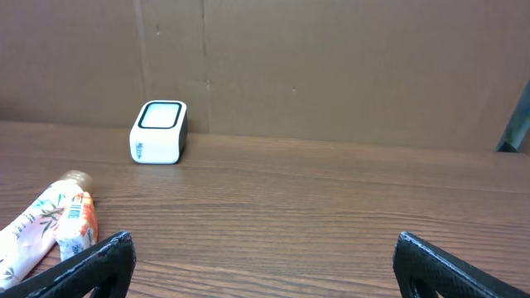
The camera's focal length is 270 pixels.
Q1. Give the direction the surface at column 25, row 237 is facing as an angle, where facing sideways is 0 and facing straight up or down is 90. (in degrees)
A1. 32

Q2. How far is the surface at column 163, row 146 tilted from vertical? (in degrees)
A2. 4

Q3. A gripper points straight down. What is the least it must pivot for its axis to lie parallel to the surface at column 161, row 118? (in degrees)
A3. 71

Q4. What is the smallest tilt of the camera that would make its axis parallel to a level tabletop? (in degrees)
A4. 26

